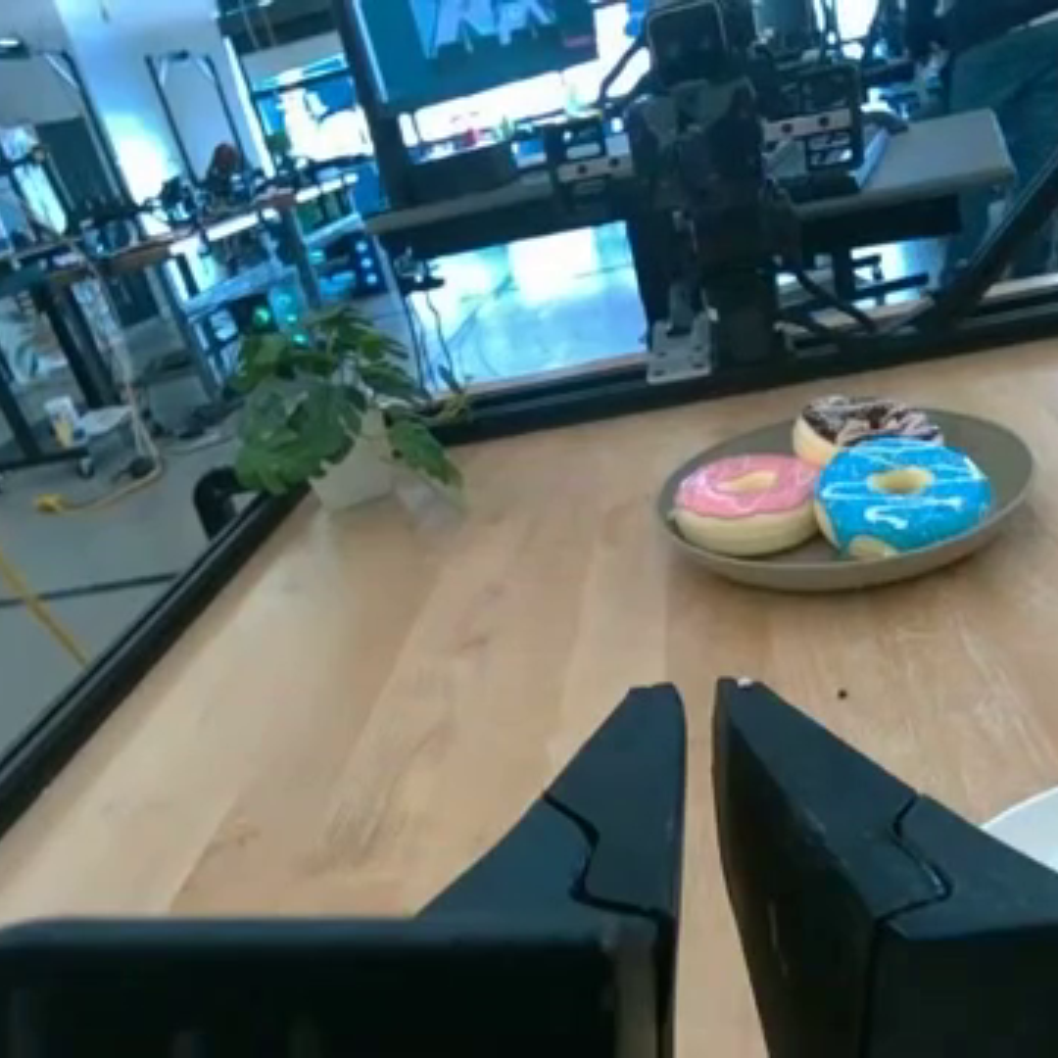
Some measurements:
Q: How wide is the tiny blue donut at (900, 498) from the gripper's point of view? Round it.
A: 3 in
